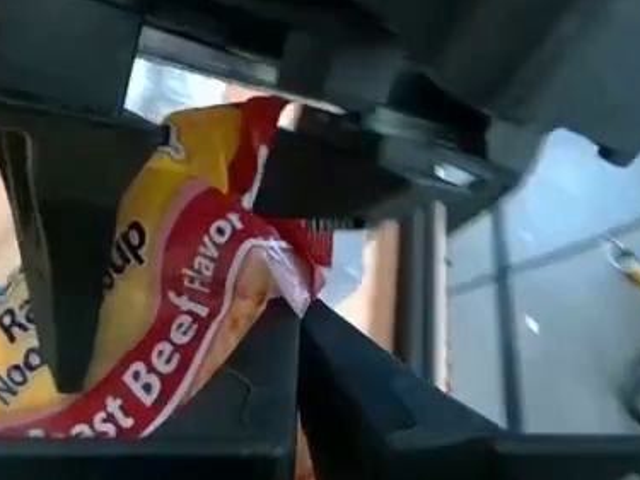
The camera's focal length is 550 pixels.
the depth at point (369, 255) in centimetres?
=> 37.2
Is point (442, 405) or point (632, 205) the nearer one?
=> point (442, 405)
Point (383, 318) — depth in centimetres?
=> 35.3
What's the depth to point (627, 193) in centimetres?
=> 274.8
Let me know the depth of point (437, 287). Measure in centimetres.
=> 37.0
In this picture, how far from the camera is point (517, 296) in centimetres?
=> 188.7
